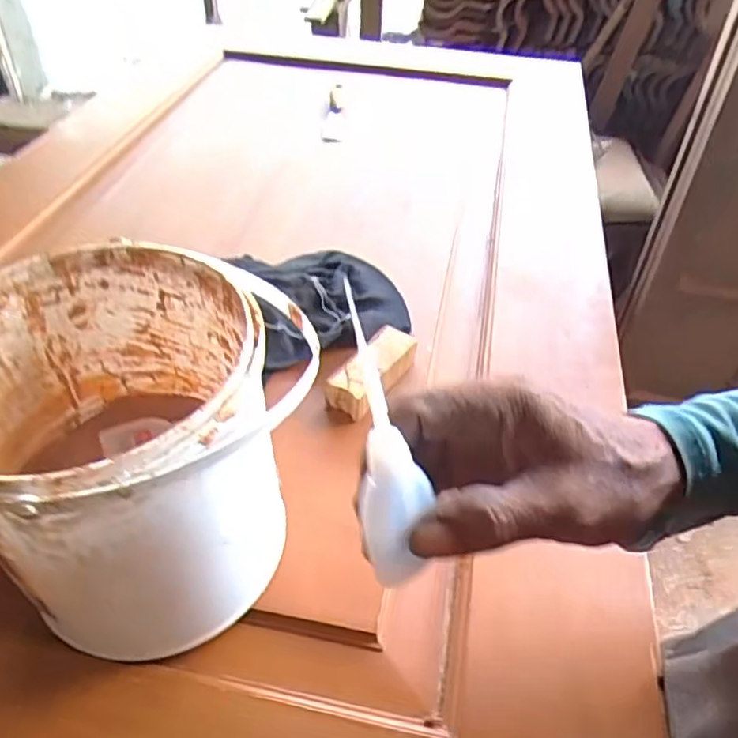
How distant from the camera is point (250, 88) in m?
1.115

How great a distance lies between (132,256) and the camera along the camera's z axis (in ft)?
1.253

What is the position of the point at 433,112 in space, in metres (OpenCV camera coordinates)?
(0.121, -0.483, 1.160)

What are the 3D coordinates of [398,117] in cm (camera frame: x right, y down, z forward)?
(5.6, -47.4, 115.9)

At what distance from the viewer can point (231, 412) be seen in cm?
29.2

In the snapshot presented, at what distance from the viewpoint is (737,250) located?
141.0 centimetres

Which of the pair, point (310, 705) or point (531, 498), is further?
point (310, 705)

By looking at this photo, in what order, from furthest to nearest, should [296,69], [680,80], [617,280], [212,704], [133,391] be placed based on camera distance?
1. [680,80]
2. [617,280]
3. [296,69]
4. [133,391]
5. [212,704]

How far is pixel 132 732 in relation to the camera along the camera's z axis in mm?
352

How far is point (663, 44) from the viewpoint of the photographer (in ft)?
6.134

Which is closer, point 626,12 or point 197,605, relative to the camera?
point 197,605

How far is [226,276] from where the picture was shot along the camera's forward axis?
0.364m

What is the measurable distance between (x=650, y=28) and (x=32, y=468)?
2.027m

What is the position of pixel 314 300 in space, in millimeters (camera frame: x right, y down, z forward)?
(-55, -70, 627)

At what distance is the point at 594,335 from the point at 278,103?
2.610 ft

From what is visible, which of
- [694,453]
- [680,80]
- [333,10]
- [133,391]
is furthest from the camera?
[680,80]

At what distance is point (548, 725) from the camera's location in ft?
1.215

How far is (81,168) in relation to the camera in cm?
104.9

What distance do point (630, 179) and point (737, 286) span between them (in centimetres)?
43.1

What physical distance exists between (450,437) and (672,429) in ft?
0.334

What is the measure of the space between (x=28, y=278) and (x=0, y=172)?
796mm

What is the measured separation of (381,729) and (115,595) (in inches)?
6.79

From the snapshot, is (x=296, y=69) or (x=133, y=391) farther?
(x=296, y=69)
